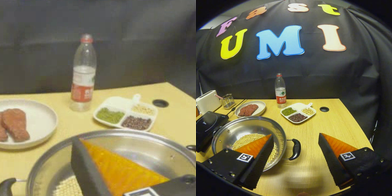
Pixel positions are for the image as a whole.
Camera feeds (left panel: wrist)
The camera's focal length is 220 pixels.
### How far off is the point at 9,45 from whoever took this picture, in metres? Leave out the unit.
0.627

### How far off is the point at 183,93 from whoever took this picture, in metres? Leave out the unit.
0.821

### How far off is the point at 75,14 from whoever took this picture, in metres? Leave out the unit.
0.665

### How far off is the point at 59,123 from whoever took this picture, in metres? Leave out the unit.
0.585

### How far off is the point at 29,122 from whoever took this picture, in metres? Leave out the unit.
0.555

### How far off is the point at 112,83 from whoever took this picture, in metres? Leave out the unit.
0.823

